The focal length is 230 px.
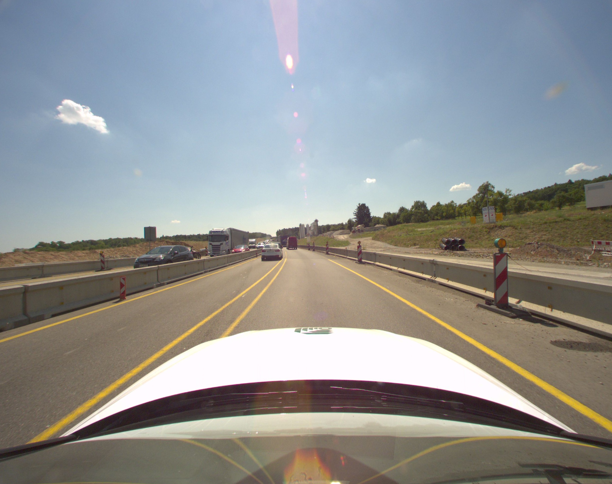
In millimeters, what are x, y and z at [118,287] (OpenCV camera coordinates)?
(-5435, 1304, 6496)

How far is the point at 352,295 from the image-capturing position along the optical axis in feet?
20.8

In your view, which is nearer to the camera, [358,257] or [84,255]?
[358,257]

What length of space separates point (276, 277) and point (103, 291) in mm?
5753

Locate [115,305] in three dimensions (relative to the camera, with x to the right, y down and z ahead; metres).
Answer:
(-5.18, 1.70, 6.08)

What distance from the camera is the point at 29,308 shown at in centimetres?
486

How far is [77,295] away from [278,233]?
71638mm

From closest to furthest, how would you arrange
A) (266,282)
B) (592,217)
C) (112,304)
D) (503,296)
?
(503,296)
(112,304)
(266,282)
(592,217)

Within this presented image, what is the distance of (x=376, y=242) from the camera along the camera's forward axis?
176 ft

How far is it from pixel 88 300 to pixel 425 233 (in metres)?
47.5

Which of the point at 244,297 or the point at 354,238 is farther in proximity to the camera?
the point at 354,238

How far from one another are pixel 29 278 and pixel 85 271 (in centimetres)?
308

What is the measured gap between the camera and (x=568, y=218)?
86.0 ft

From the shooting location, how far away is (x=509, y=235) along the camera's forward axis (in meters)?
29.6

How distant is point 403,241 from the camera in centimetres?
4357

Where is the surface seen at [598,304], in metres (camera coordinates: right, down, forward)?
(4.35, 0.94, 3.45)

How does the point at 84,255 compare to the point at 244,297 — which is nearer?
the point at 244,297

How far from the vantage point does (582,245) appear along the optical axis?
2225cm

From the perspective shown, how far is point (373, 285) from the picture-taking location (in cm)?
779

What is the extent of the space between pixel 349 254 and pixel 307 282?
11033 millimetres

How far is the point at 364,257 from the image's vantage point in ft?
51.9

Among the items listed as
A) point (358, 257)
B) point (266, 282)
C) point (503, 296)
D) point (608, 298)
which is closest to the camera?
point (608, 298)

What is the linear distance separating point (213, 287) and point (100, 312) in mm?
3255
